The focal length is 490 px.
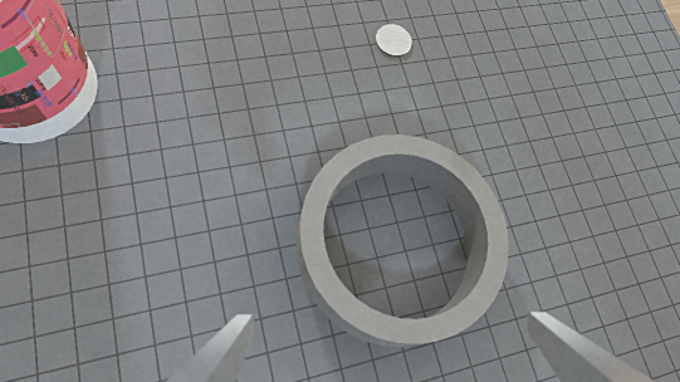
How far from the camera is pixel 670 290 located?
25.6cm

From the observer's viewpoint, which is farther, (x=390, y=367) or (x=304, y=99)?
(x=304, y=99)

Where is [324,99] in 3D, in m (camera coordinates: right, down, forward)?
(-0.008, -0.048, 0.262)

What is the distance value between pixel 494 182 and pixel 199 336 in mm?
166

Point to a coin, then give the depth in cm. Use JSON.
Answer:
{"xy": [394, 40], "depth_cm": 28.0}

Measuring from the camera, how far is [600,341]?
0.240 m

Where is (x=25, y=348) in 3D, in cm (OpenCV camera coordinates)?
(-12.7, 6.4, 20.1)

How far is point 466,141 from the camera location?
26.8 cm

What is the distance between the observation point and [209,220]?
0.231 metres

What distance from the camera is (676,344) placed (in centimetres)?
24.6

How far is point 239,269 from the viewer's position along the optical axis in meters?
0.225

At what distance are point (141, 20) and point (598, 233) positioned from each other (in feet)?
0.878

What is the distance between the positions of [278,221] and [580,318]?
0.158 m

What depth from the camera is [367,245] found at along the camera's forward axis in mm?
238

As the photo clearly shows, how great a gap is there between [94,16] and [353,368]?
21.8 centimetres

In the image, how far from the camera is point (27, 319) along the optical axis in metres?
0.205
